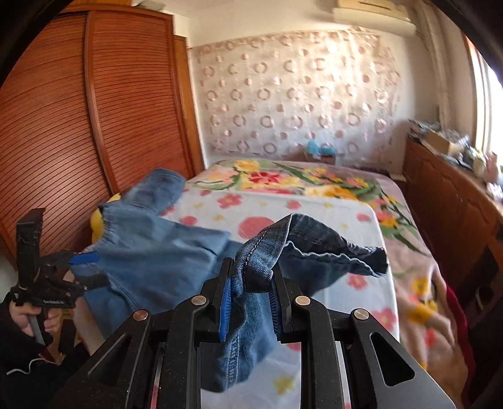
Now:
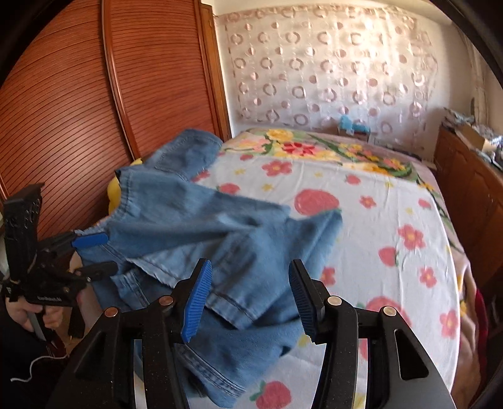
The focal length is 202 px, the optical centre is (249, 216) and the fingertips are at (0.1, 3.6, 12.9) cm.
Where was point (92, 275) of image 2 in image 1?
[87, 284]
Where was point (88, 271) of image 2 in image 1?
[84, 281]
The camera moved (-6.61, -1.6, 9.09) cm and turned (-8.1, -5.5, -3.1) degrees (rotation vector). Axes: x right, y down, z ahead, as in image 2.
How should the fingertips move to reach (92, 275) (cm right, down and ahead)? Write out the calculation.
Same point in image 1: (87, 284)
Lens distortion: too large to triangulate
Estimated depth ≈ 17.5 cm
Right of the camera ≈ -18.4 cm
Down from the camera ≈ 6.9 cm
From the fingertips = (right, down, depth) − fingertips = (-18.4, 6.9, 17.5) − (0.1, 3.6, 12.9) = (-18.5, 3.3, 4.6) cm
Would the fingertips close on that exact spot? no
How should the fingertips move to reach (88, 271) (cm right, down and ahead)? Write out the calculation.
Same point in image 1: (84, 281)
Lens distortion: too large to triangulate
Estimated depth ≈ 17.3 cm
Right of the camera ≈ -18.9 cm
Down from the camera ≈ 6.5 cm
From the fingertips = (right, down, depth) − fingertips = (-18.9, 6.5, 17.3) − (0.1, 3.6, 12.9) = (-19.0, 2.9, 4.4) cm
Would the fingertips close on that exact spot? no
